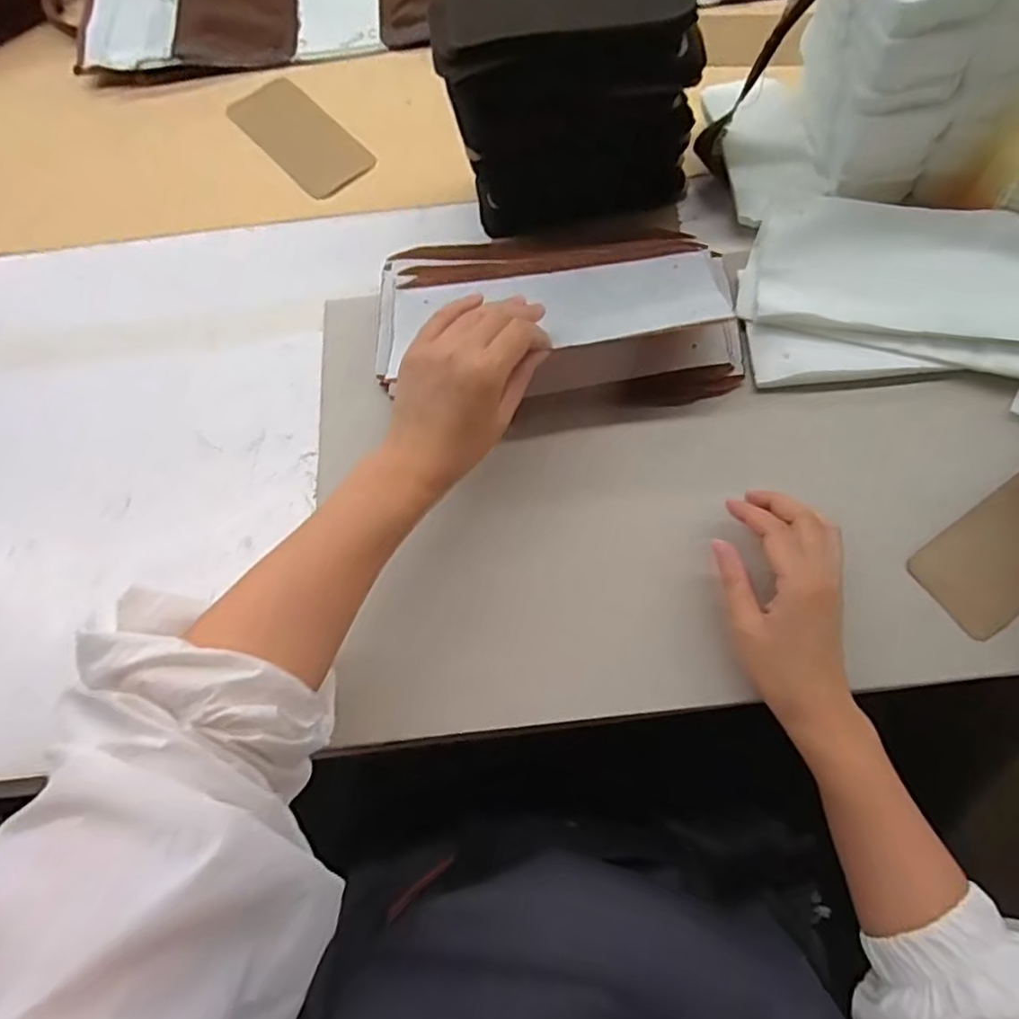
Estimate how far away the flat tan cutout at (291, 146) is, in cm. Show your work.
Edges: (254, 90), (351, 184)
Real size ≈ 13.1 cm
Size in the image = √((351 - 254)² + (184 - 90)²) = 135 px
Focal length ≈ 630 px
Depth = focal length · real size / size in the image = 630 · 13.1 / 135 = 61.1 cm
